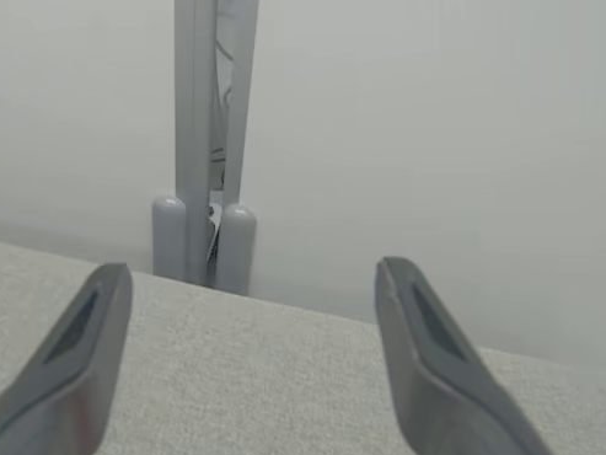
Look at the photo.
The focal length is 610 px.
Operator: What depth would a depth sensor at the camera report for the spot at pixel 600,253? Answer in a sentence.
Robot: The z-distance from the camera to the spot at pixel 600,253 is 55.7 cm.
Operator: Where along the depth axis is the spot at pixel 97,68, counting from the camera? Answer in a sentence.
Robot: The spot at pixel 97,68 is at a depth of 52.6 cm.
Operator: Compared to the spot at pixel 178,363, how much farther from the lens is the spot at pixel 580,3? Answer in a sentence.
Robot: Subtracting the depth of the spot at pixel 178,363 from that of the spot at pixel 580,3 gives 13.7 cm.
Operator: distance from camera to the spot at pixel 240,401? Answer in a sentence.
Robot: Looking through the camera, the spot at pixel 240,401 is about 30.1 cm away.
